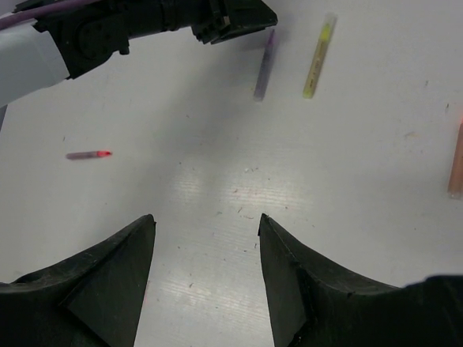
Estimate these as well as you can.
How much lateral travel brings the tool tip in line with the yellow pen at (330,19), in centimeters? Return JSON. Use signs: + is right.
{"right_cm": 15.9}
